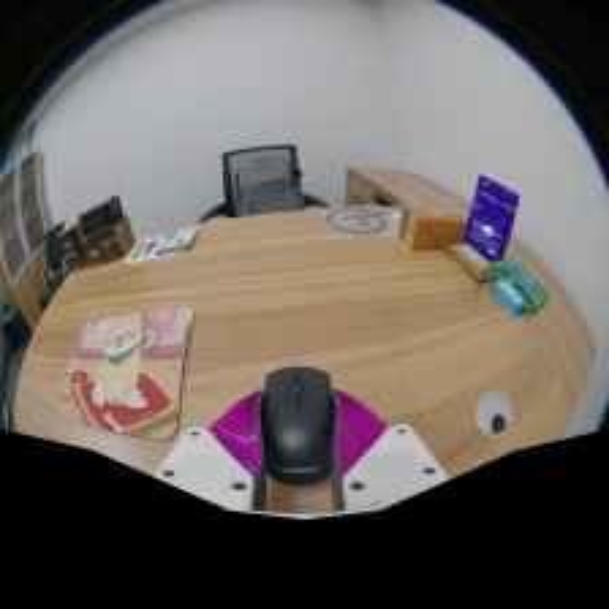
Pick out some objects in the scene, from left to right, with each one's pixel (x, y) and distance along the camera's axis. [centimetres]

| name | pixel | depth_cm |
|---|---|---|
| cartoon dog mouse pad | [123, 373] | 24.2 |
| white green paper | [172, 243] | 52.1 |
| black office chair | [256, 180] | 105.9 |
| wooden cabinet | [360, 188] | 110.8 |
| brown cardboard box | [422, 229] | 43.0 |
| brown snack packet | [466, 256] | 39.8 |
| purple pouch bag | [490, 221] | 39.5 |

